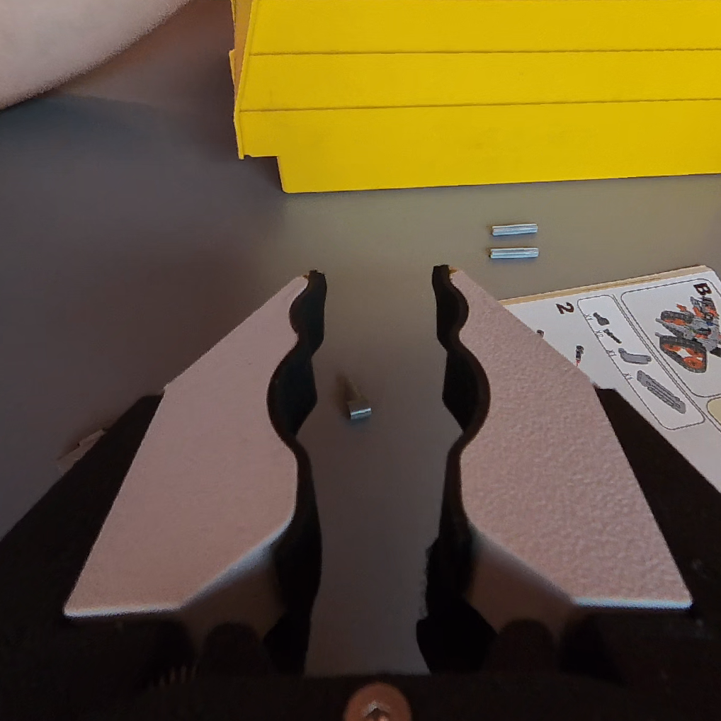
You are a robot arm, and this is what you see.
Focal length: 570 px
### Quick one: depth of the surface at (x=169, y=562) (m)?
approximately 0.07 m

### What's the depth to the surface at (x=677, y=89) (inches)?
approximately 10 in

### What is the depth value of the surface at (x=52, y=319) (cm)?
approximately 24 cm

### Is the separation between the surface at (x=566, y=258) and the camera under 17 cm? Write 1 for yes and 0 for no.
0

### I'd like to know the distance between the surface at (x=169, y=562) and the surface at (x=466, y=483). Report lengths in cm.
approximately 4 cm

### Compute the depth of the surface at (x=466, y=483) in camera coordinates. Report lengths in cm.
approximately 8 cm

